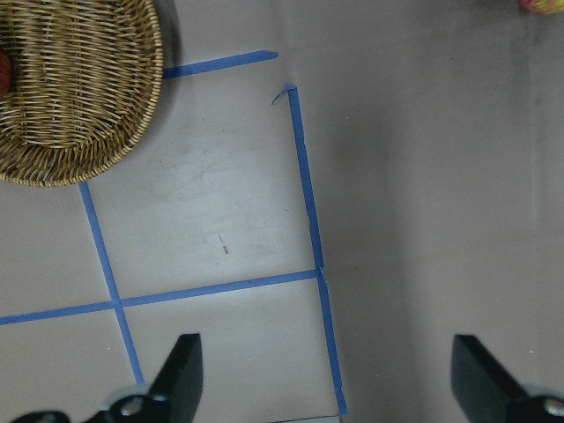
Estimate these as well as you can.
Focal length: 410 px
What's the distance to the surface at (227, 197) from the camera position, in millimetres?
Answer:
Approx. 446 millimetres.
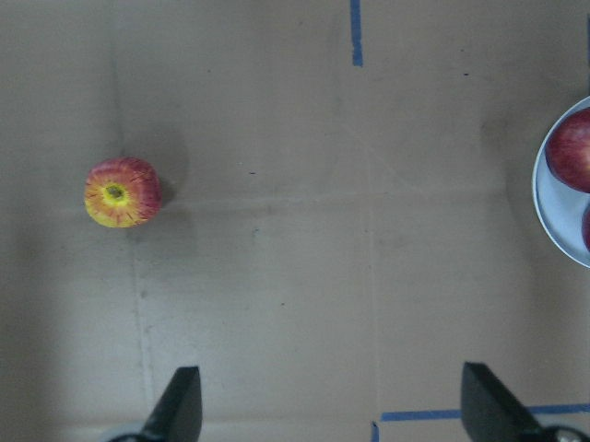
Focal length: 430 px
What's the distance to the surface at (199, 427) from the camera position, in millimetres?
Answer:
Approx. 146 millimetres.
